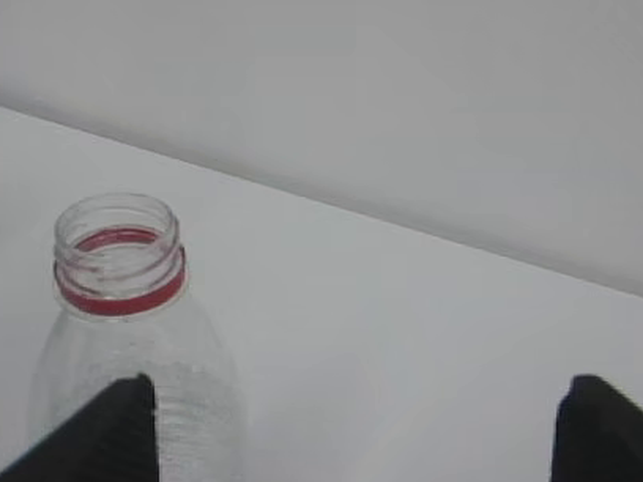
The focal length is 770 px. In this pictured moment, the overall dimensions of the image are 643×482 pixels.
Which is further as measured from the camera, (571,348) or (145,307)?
(571,348)

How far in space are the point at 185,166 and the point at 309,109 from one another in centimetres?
12.5

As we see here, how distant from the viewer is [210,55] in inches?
22.88

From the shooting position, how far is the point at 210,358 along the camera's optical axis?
0.720 ft

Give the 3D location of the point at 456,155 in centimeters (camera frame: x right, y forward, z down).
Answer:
(9.4, 53.7, -6.0)

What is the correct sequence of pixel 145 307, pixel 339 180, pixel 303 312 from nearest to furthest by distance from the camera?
pixel 145 307, pixel 303 312, pixel 339 180

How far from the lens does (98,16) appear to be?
1.990ft

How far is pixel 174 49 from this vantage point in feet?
1.945

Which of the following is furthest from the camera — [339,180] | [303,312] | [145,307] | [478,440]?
[339,180]

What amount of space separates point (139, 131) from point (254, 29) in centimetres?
16.1

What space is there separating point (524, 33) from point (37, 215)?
1.184 feet

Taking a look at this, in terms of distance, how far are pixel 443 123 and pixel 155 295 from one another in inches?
14.52

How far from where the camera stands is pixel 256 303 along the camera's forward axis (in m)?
0.500

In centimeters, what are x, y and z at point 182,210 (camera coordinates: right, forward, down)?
(-10.3, 58.1, -2.3)

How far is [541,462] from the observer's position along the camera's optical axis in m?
0.406

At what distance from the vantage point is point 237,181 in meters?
0.616

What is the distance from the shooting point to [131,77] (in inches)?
24.71

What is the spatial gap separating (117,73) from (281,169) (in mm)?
154

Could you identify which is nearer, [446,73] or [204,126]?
[446,73]

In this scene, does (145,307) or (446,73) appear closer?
(145,307)

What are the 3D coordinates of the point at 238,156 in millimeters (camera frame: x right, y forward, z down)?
(-66, 626, -68)

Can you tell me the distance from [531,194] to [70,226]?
0.392m

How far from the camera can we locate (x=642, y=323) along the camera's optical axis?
496 mm
